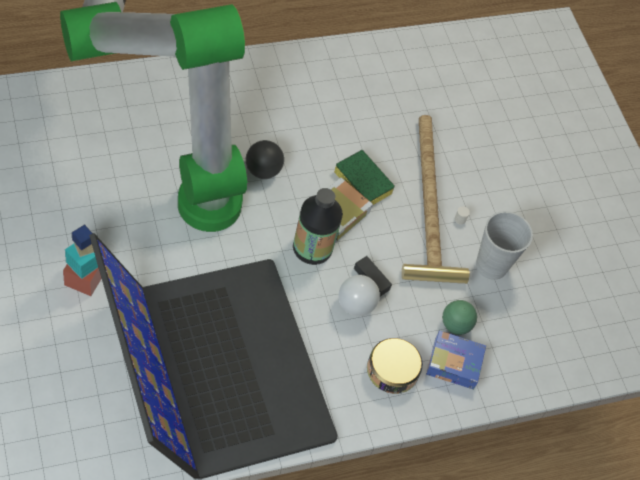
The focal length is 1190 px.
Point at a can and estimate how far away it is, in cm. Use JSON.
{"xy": [394, 365], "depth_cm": 185.8}
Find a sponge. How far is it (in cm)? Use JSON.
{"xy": [365, 177], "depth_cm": 205.4}
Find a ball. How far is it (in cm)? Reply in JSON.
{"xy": [459, 317], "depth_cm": 190.0}
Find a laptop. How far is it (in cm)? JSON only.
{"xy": [217, 366], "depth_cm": 184.1}
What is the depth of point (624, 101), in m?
3.348
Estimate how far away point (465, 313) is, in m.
1.902
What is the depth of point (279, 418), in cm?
180.9
